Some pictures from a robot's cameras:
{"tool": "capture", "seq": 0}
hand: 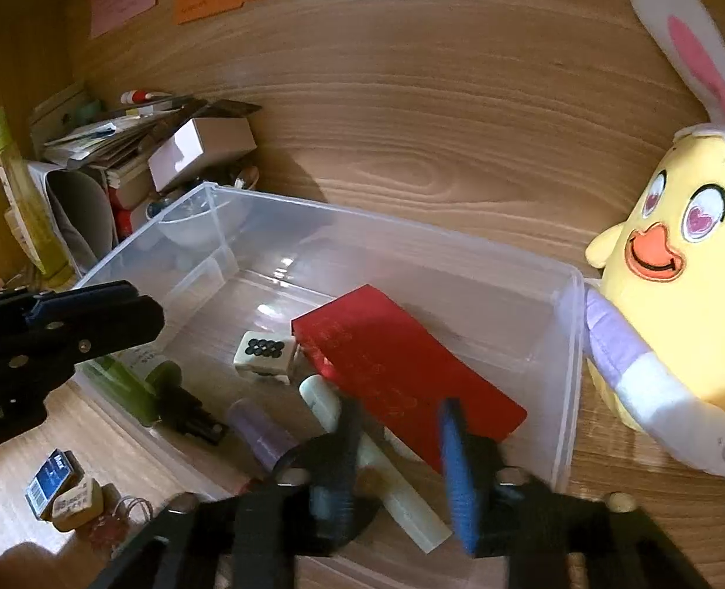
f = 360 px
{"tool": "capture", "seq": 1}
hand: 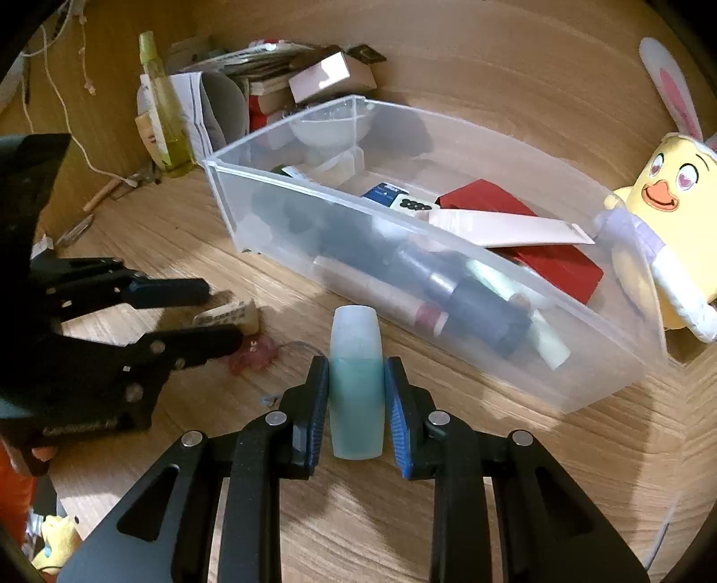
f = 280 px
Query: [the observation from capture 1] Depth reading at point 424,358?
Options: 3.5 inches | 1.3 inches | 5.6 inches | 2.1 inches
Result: 5.6 inches
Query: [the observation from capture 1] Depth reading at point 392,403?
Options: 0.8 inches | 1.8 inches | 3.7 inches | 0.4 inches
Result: 3.7 inches
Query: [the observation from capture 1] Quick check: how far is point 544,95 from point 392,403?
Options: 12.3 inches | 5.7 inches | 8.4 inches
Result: 12.3 inches
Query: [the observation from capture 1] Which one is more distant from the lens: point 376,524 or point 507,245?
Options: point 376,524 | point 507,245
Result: point 507,245
